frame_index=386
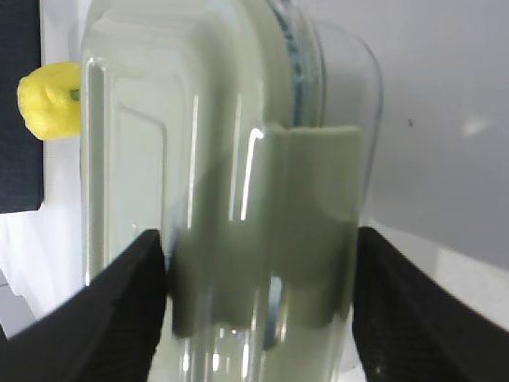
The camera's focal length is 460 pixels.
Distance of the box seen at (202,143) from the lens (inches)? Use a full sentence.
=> The estimated depth of the box seen at (202,143) from the camera is 3.9 inches.
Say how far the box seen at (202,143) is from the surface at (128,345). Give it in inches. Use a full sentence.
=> The distance from the box seen at (202,143) to the surface at (128,345) is 1.7 inches.
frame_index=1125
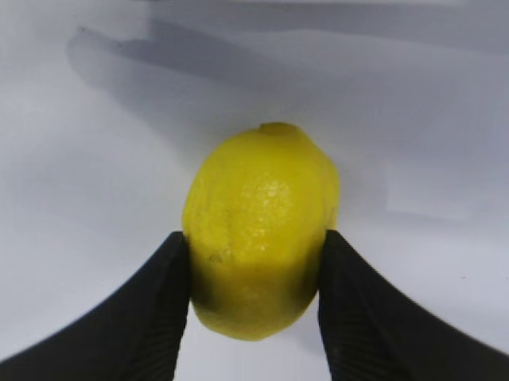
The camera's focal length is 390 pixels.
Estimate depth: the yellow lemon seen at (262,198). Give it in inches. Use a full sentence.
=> The yellow lemon seen at (262,198) has a depth from the camera of 4.3 inches.
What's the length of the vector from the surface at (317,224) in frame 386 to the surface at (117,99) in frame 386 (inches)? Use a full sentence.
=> Measured in 3D, the distance from the surface at (317,224) in frame 386 to the surface at (117,99) in frame 386 is 2.8 inches.
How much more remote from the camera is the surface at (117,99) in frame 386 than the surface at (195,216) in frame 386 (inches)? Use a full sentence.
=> The camera's distance to the surface at (117,99) in frame 386 is greater than its distance to the surface at (195,216) in frame 386 by 1.1 inches.
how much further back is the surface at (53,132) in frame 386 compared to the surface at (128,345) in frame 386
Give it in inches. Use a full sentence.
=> The surface at (53,132) in frame 386 sits deeper in the scene than the surface at (128,345) in frame 386, by 7.5 inches.
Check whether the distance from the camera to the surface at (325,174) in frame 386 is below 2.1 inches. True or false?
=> False.
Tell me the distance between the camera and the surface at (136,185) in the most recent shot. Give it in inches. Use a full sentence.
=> The camera is separated from the surface at (136,185) in the most recent shot by 5.8 inches.
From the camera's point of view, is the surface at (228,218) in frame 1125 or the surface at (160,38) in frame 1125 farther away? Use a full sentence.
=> Out of the surface at (160,38) in frame 1125 and the surface at (228,218) in frame 1125, the one further from the camera is the surface at (160,38) in frame 1125.
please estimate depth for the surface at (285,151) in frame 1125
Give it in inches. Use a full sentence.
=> The z-distance from the camera to the surface at (285,151) in frame 1125 is 4.6 inches.
